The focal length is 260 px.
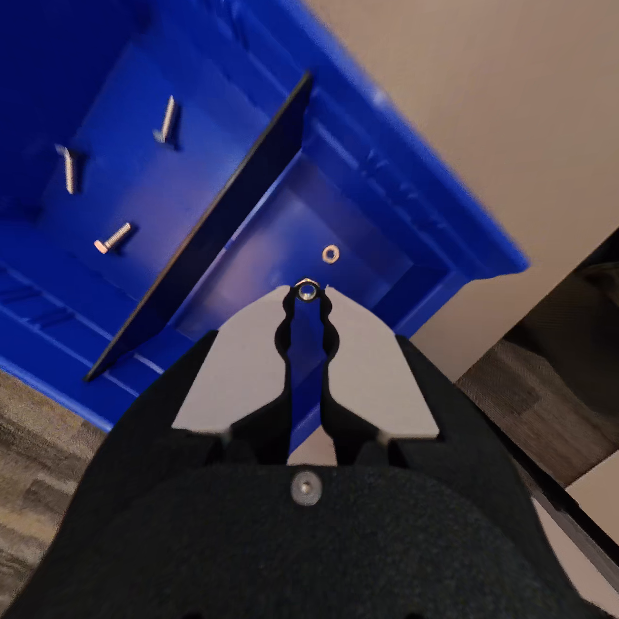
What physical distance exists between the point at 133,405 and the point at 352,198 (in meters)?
0.19

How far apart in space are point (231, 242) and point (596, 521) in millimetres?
1858

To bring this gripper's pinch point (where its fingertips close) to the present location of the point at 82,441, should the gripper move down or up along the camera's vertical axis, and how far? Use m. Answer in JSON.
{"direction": "down", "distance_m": 0.600}

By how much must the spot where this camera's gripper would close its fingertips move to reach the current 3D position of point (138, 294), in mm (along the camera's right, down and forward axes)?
(-147, -3, 80)

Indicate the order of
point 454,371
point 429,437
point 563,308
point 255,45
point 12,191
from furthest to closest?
point 563,308
point 454,371
point 12,191
point 255,45
point 429,437

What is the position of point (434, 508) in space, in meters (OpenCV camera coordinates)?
(0.023, 0.036, 0.047)

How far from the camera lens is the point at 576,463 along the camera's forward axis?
120.6cm

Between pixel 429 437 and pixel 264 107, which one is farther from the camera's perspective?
pixel 264 107

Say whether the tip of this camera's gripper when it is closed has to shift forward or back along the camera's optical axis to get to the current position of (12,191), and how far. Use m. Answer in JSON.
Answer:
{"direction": "forward", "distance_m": 0.038}

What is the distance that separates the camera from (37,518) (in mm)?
1287

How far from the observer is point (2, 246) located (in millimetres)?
177

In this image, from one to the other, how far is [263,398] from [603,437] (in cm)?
179.8

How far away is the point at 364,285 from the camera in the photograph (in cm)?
22.6

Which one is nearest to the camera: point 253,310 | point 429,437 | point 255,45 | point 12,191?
point 429,437

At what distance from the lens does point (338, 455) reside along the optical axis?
26.4 cm

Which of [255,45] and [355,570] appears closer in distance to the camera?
[355,570]

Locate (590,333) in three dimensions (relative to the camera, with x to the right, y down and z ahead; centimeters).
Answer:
(32.2, 2.8, 29.8)

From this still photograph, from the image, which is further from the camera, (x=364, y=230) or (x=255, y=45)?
(x=364, y=230)

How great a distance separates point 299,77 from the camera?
12.3 cm

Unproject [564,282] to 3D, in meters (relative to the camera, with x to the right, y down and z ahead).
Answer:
(0.278, -0.029, 0.283)

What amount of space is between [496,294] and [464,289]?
3.0 cm

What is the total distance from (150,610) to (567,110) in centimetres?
33.1

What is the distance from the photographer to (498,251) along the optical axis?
0.13 meters

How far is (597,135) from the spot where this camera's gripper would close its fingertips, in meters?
0.26

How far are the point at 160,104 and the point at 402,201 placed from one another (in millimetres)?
186

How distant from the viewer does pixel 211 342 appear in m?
0.09

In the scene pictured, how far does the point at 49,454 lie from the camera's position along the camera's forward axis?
3.856 ft
